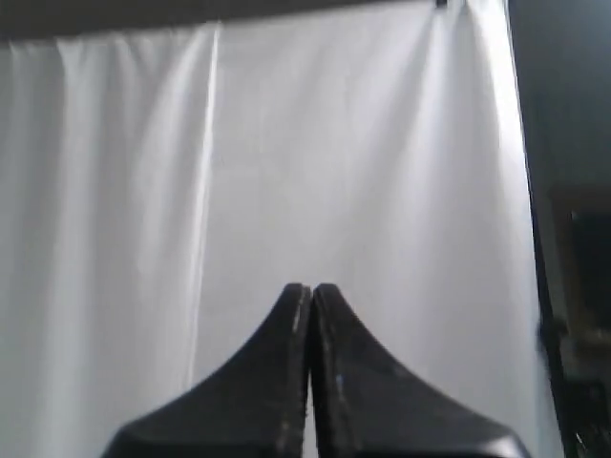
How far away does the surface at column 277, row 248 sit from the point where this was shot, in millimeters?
754 millimeters
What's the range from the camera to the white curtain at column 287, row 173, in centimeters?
76.5 centimeters
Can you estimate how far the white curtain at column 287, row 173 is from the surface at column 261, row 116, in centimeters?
10.5 centimeters
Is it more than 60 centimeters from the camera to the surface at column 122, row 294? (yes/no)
yes
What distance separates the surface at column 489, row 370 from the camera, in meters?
0.668 meters
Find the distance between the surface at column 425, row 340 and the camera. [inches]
27.4 inches
